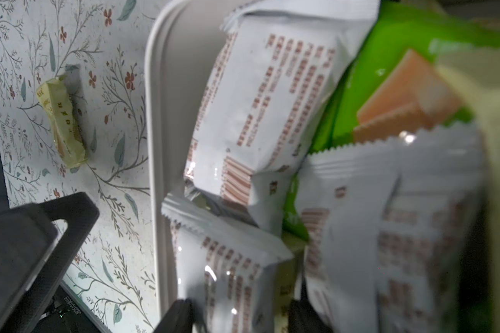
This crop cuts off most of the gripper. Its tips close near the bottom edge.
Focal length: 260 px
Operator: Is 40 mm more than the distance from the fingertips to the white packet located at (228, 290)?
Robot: yep
